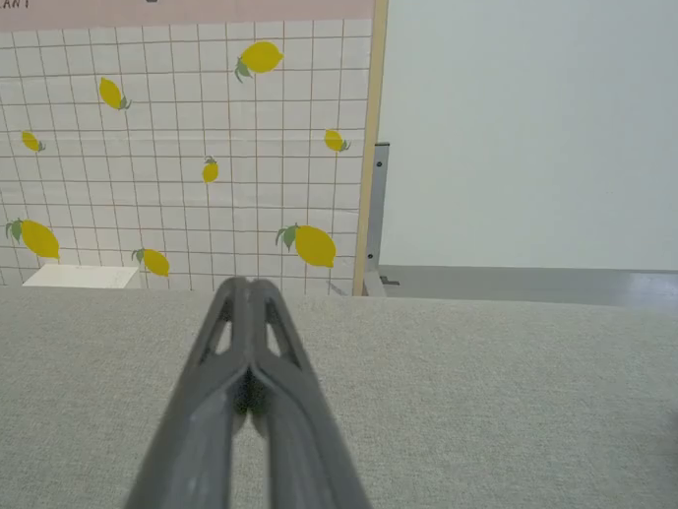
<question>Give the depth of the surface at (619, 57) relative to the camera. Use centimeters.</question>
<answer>The depth is 103.4 centimeters.</answer>
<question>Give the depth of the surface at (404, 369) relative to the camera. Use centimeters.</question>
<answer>The depth is 36.8 centimeters.</answer>
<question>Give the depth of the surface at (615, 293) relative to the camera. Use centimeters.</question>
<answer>The depth is 124.2 centimeters.</answer>
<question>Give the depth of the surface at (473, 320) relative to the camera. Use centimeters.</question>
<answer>The depth is 45.5 centimeters.</answer>
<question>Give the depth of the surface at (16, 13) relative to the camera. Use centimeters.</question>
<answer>The depth is 76.1 centimeters.</answer>
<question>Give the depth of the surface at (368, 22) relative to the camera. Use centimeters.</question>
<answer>The depth is 82.7 centimeters.</answer>
